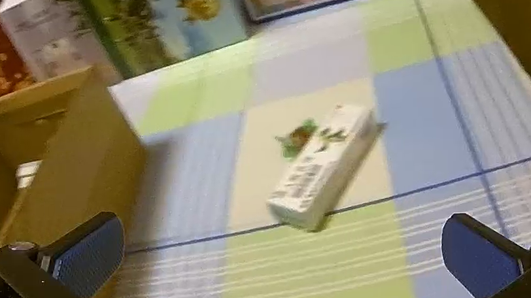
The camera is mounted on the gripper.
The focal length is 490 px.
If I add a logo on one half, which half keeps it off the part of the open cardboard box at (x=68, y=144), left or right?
Right.
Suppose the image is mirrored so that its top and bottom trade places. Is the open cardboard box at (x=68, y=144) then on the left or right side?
Left.
